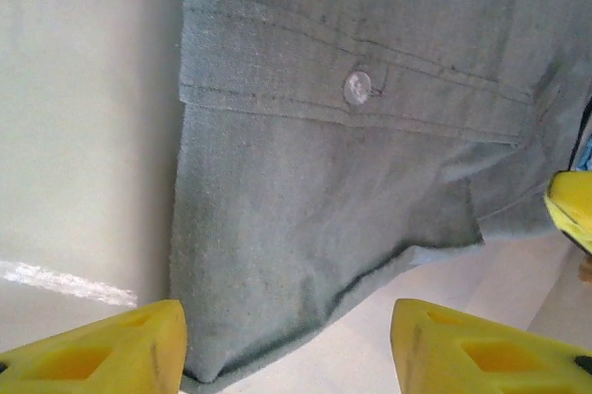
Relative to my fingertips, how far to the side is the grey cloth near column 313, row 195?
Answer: 1.0 cm right
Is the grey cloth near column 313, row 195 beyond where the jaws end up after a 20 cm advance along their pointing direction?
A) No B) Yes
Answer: A
